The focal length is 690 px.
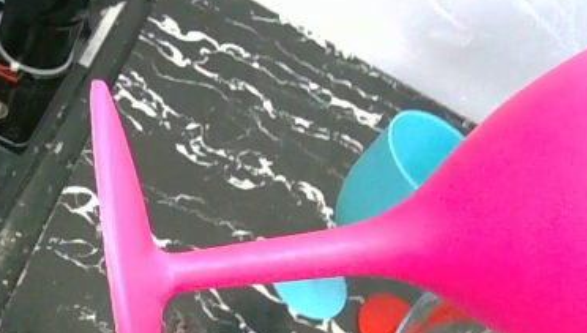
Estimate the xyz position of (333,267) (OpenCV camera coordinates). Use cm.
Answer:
(0.7, 1.9, 13.2)

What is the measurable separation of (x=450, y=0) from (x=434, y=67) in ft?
0.28

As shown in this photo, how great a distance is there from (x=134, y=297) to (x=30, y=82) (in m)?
0.49

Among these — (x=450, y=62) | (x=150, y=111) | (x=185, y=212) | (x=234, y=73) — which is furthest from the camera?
(x=450, y=62)

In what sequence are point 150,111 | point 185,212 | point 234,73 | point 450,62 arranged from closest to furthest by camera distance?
point 185,212 < point 150,111 < point 234,73 < point 450,62

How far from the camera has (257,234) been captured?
58.0 centimetres

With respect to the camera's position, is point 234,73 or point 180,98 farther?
point 234,73

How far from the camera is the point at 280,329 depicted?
0.53 metres

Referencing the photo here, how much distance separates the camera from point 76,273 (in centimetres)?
46.4

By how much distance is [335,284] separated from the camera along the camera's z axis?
588mm

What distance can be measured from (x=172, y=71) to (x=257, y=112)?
9.2 cm

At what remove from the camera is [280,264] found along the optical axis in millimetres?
129

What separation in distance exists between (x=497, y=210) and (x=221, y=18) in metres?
0.66

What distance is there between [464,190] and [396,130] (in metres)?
0.36

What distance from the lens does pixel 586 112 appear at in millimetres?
123

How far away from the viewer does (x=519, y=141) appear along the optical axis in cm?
12.8

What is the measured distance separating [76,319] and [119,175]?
14.54 inches

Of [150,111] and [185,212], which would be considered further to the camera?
[150,111]

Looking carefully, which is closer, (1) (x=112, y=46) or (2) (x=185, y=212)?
(2) (x=185, y=212)

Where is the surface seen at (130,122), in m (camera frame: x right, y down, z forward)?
(-0.142, -0.038, 0.586)

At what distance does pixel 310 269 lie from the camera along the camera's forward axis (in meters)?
0.13

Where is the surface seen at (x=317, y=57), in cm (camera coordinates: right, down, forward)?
(2.4, -12.0, 80.0)

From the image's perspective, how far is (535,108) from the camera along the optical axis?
130 mm
